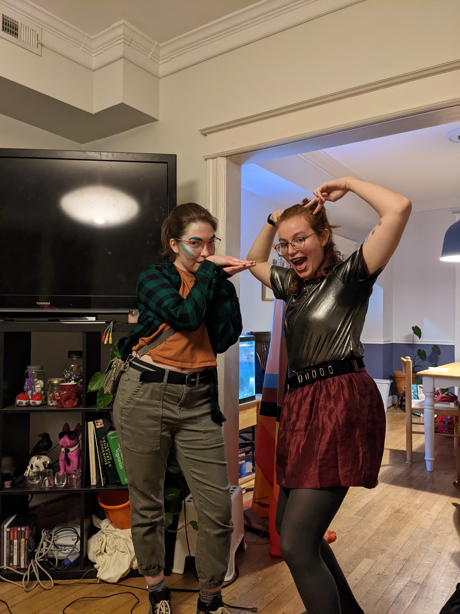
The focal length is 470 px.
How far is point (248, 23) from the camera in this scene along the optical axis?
7.24ft

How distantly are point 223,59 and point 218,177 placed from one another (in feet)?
1.94

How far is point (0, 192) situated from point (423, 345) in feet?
18.9

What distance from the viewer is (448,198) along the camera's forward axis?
584cm

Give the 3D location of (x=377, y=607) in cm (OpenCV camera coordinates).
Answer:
(59, 121, 187)

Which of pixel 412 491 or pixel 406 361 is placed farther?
pixel 406 361

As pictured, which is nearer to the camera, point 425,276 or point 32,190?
point 32,190

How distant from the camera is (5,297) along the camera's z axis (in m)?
2.20

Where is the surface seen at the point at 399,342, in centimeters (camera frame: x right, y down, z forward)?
(243, 51, 668)

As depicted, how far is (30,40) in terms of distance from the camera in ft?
7.38

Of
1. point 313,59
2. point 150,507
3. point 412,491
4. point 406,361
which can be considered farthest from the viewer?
point 406,361

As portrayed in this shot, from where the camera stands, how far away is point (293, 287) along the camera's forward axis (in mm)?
1463

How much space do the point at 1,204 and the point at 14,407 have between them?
3.13 feet

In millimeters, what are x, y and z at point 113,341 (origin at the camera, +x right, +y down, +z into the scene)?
(-657, 192, 2623)

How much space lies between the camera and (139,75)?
2.49 m

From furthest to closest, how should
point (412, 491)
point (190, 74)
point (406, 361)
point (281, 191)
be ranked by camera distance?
point (281, 191), point (406, 361), point (412, 491), point (190, 74)

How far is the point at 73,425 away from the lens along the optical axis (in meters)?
2.70

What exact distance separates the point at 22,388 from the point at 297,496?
1568 mm

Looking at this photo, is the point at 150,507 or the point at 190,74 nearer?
the point at 150,507

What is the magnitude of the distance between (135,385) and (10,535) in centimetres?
113

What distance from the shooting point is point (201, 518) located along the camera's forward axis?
5.29 ft

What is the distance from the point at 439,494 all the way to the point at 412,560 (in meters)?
1.13

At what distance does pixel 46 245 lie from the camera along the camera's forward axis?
2.23 metres
